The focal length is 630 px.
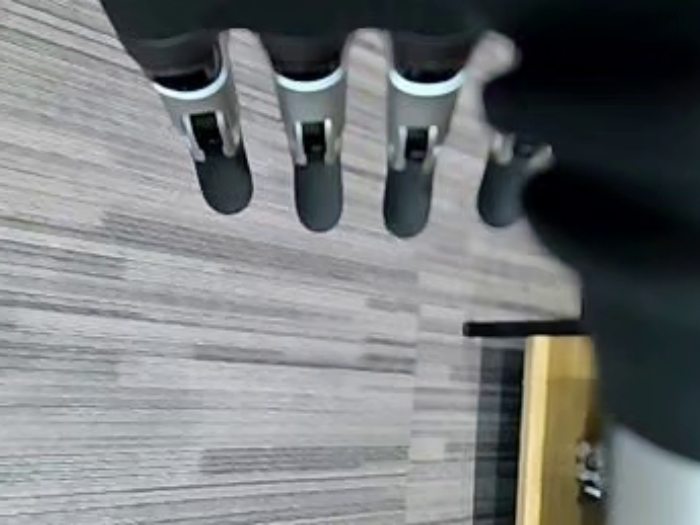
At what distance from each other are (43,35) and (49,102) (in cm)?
5.9

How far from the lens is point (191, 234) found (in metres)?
0.702

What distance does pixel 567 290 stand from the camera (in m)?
1.078

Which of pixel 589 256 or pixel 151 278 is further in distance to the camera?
pixel 151 278

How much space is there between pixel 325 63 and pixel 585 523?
3.068 feet

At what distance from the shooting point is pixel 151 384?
667 millimetres

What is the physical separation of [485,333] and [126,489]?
518 mm

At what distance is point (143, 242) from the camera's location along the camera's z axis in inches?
26.41

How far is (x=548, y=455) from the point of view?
856 mm

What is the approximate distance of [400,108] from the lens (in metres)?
0.140

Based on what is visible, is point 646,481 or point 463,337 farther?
point 463,337

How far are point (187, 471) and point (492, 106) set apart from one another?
0.685 m

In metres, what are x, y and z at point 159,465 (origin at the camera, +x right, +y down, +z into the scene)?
(-0.196, 0.212, 0.664)

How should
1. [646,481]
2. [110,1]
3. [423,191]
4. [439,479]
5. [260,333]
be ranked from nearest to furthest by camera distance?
[646,481] → [110,1] → [423,191] → [260,333] → [439,479]

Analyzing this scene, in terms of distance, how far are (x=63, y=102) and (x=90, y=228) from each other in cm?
11.6

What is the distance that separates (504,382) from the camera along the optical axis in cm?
97.4

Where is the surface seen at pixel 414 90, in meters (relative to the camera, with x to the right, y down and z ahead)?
(0.014, -0.035, 0.132)

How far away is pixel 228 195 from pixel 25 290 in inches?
20.09

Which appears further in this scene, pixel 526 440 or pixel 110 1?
pixel 526 440

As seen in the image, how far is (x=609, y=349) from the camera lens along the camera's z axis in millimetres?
59

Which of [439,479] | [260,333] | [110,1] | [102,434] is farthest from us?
[439,479]

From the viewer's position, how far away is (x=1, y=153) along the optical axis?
606 mm

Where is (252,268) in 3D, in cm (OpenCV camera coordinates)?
(-10.9, 0.9, 74.0)
